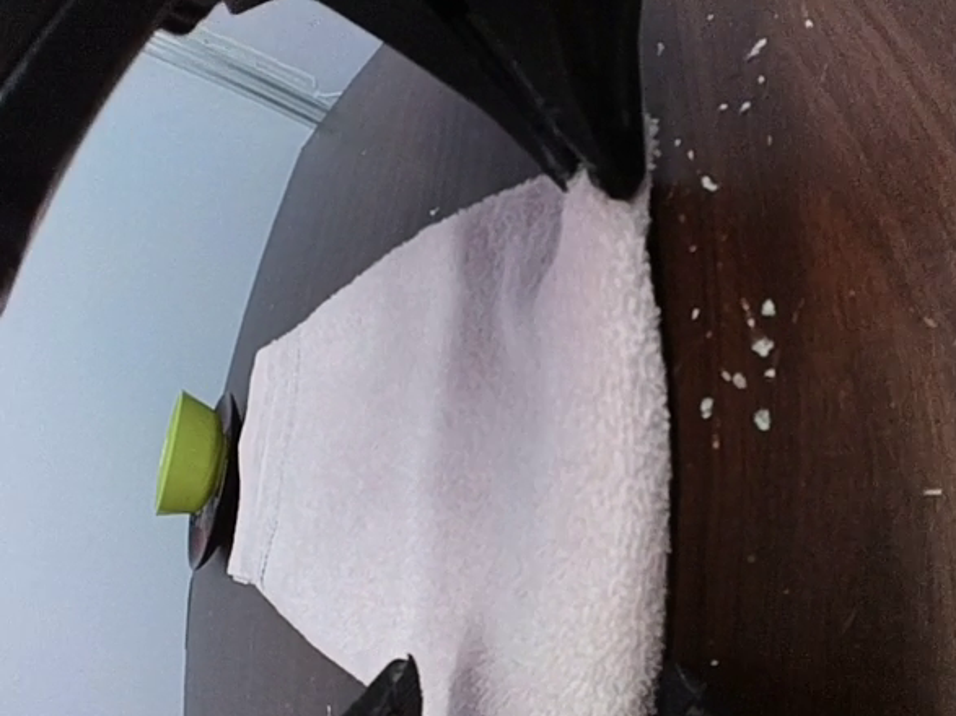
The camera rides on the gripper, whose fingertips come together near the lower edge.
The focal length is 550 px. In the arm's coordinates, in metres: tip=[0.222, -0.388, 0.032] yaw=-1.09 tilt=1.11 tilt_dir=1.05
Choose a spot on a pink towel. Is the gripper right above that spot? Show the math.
Pink towel: pixel (453, 449)
Spot straight below the gripper: (573, 686)
Gap right in the image ≈ -0.044 m
Gap up in the image ≈ 0.061 m
Image right, in the arm's axes = (cos(yaw), sin(yaw)) = (cos(-1.09), sin(-1.09)) = (0.462, -0.887)
Image up, in the arm's axes = (-sin(yaw), cos(yaw)) = (0.887, 0.462)
Move = gap right · image right + gap up · image up = -0.044 · (0.462, -0.887) + 0.061 · (0.887, 0.462) = (0.034, 0.067) m
Target = tip + move = (0.222, -0.388) + (0.034, 0.067) = (0.256, -0.321) m
Distance to move = √(0.034² + 0.067²) = 0.075 m
Lined up (within 0.02 m)? 0.075 ≥ 0.02, so no
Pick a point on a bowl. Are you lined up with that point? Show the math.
Bowl: pixel (197, 446)
Spot straight below the gripper: (573, 686)
Gap right in the image ≈ -0.375 m
Gap up in the image ≈ 0.137 m
Image right, in the arm's axes = (cos(yaw), sin(yaw)) = (cos(-1.09), sin(-1.09)) = (0.462, -0.887)
Image up, in the arm's axes = (-sin(yaw), cos(yaw)) = (0.887, 0.462)
Move = gap right · image right + gap up · image up = -0.375 · (0.462, -0.887) + 0.137 · (0.887, 0.462) = (-0.052, 0.396) m
Target = tip + move = (0.222, -0.388) + (-0.052, 0.396) = (0.170, 0.008) m
Distance to move = √((-0.052)² + 0.396²) = 0.399 m
Lined up (within 0.02 m)? 0.399 ≥ 0.02, so no
